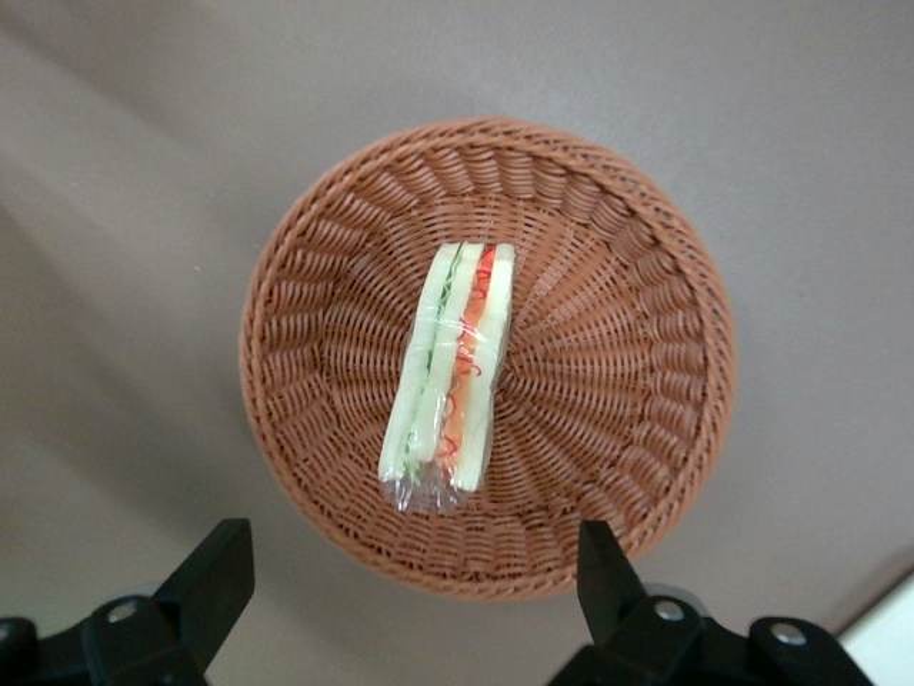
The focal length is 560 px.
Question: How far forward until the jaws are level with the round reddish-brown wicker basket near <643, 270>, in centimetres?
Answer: About 17.6 centimetres, forward only.

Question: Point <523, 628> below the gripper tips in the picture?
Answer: Yes.

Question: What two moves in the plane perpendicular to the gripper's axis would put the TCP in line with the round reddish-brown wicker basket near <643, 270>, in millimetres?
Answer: Shift 121 millimetres to the right and 71 millimetres up.

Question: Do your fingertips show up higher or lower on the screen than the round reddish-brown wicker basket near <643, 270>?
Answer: The fingertips are lower in the image.

